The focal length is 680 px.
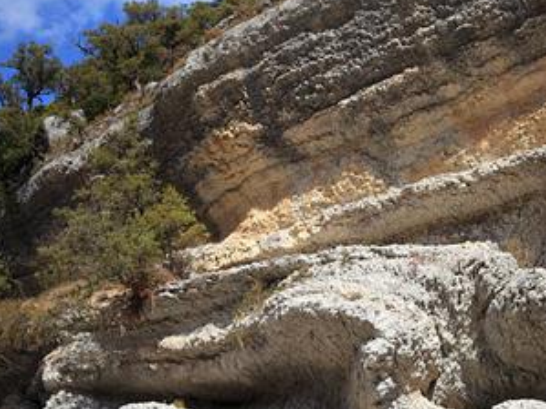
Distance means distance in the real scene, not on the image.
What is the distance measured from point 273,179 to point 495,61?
5.07 meters

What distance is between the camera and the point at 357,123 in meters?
13.4

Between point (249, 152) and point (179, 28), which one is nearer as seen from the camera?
point (249, 152)

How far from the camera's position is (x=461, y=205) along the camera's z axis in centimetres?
1086

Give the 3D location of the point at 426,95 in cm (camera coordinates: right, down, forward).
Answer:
(286, -200, 1276)

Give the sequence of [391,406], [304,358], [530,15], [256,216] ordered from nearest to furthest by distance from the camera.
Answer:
[391,406]
[304,358]
[530,15]
[256,216]

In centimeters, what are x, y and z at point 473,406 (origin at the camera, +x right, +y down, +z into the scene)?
(275, 276, 904)

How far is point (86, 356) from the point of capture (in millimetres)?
12399

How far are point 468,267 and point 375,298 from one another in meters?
1.67

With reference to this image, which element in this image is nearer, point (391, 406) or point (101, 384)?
point (391, 406)

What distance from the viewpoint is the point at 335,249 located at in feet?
35.1

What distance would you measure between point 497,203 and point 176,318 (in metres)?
5.62

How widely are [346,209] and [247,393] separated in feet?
11.7

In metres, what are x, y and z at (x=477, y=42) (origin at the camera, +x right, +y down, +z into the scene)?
(3.65, -2.86, 12.27)

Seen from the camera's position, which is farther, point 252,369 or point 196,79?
point 196,79

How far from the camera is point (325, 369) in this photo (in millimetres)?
9465

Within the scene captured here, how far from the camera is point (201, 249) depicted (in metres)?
14.5

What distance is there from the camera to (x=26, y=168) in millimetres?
20919

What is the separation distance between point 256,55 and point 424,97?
397cm

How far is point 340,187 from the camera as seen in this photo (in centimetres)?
1350

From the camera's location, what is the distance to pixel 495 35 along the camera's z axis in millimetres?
12144

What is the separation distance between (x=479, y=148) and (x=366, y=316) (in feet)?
16.3

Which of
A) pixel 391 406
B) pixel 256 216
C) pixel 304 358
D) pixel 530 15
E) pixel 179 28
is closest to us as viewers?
pixel 391 406
